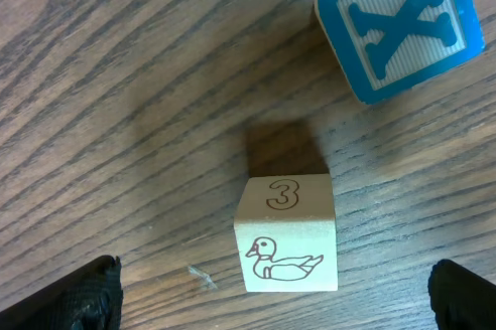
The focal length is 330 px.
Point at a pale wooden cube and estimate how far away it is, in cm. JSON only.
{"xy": [283, 222], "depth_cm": 9.6}
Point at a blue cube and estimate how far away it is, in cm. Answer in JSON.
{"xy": [400, 22], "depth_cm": 7.1}
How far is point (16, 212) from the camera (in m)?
0.138
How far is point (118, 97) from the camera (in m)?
0.115
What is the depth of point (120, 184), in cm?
12.9
